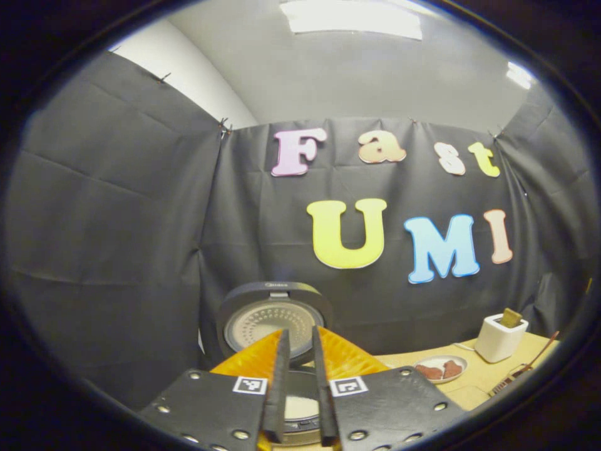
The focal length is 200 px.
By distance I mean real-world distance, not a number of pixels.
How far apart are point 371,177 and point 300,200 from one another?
37.1cm

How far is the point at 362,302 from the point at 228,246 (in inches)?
26.83

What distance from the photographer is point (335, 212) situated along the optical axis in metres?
0.880

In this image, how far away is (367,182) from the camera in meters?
0.898

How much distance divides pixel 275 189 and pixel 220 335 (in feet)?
2.666

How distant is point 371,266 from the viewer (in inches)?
30.43

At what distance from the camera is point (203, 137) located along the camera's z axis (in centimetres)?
104.2

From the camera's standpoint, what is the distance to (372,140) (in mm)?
980

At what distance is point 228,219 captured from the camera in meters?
0.975

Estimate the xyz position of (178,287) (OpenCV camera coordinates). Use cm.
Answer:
(-55.8, 32.2, 75.4)

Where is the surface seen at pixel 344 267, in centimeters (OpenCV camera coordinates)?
(17.8, 19.3, 78.7)

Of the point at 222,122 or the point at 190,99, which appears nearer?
the point at 190,99

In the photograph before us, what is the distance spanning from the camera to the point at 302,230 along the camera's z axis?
2.911ft

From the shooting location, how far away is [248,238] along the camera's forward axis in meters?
0.924

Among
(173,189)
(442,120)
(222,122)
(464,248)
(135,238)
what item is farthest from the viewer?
(442,120)

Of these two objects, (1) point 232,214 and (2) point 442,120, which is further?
(2) point 442,120

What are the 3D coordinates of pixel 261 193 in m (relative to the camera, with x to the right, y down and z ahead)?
(-0.202, -0.186, 1.008)

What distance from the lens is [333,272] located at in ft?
2.610

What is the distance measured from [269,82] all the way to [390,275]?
115.04 inches

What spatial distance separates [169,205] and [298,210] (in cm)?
62.1

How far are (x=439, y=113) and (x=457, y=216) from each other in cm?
240.1

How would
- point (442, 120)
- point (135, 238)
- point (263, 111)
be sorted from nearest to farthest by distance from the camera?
point (135, 238) < point (442, 120) < point (263, 111)

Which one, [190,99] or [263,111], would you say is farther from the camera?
[263,111]
